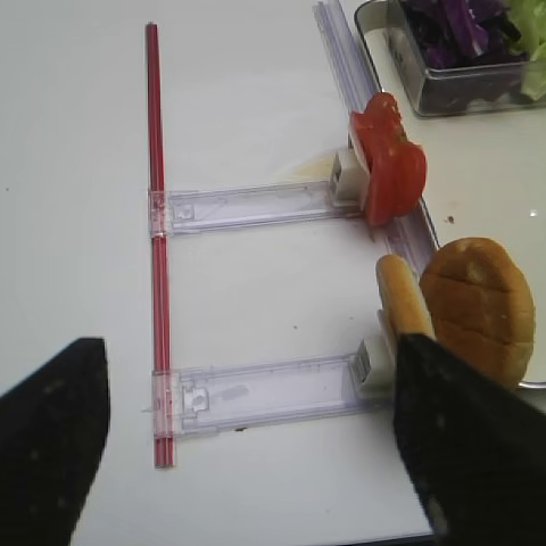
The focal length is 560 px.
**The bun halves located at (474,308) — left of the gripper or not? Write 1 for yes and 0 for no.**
0

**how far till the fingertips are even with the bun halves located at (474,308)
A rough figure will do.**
15 centimetres.

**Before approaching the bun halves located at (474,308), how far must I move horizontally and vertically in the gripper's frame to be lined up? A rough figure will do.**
Right by 12 centimetres, down by 6 centimetres.

